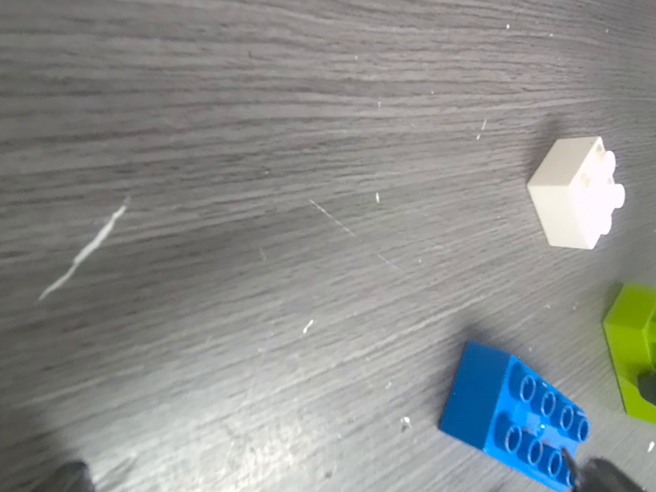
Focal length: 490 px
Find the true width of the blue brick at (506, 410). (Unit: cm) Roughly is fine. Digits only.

3

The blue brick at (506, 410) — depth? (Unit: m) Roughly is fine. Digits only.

0.16

